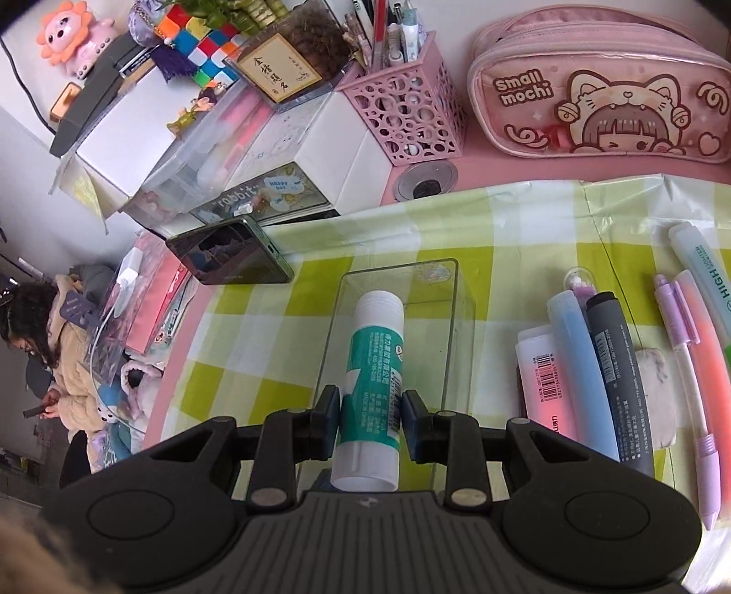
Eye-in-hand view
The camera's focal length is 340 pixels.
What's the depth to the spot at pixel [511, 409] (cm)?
16 cm
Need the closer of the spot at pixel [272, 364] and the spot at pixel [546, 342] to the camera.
the spot at pixel [546, 342]
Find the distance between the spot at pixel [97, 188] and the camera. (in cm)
20 cm
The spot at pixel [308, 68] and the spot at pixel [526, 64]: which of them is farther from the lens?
the spot at pixel [308, 68]
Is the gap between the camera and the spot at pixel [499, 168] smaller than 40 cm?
yes
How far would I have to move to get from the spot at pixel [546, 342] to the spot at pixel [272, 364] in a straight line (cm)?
20 cm
